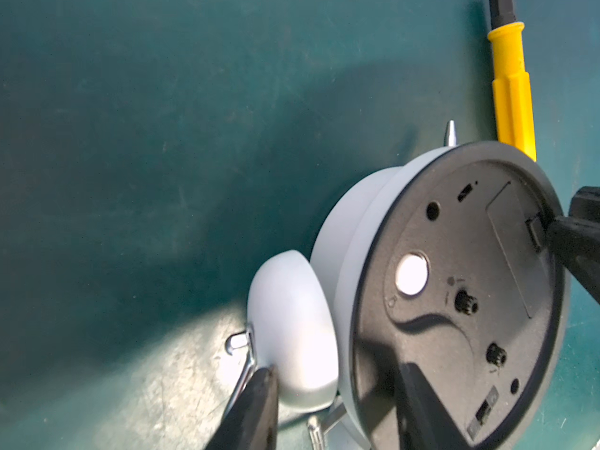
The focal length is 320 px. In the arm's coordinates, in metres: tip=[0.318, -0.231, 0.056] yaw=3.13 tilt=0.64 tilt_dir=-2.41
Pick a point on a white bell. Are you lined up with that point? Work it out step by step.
White bell: pixel (294, 323)
Going straight down, the gripper lands at: (339, 366)
Error right in the picture: about -0.013 m
Error up in the picture: about 0.014 m
Picture right, in the arm's axes = (cos(yaw), sin(yaw)) = (cos(3.13), sin(3.13)) = (-1.000, 0.012)
Picture up, in the arm's axes = (-sin(yaw), cos(yaw)) = (-0.012, -1.000)
Move = error right * picture right + error up * picture up = -0.013 * (-1.000, 0.012) + 0.014 * (-0.012, -1.000) = (0.013, -0.014) m
Target = tip + move = (0.318, -0.231) + (0.013, -0.014) = (0.331, -0.245) m
Distance to move = sqrt(0.013^2 + (-0.014)^2) = 0.019 m
Lined up (within 0.02 m)? 0.019 < 0.02, so yes
